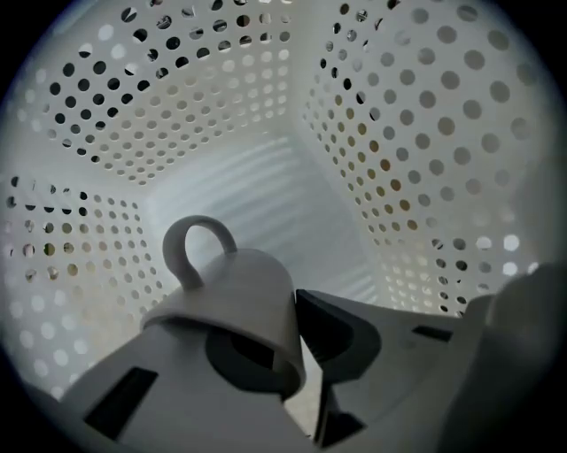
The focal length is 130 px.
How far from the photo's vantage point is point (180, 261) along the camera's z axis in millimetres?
68

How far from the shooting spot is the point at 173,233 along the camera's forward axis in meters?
0.066

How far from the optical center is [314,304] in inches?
2.91

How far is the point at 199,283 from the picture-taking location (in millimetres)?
72

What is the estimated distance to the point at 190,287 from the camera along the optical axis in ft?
0.228

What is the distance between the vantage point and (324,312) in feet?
0.217

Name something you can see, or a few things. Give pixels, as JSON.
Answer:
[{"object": "pale cup", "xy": [236, 292]}, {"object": "white perforated basket", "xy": [417, 159]}]

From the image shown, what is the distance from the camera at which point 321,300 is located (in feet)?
0.247
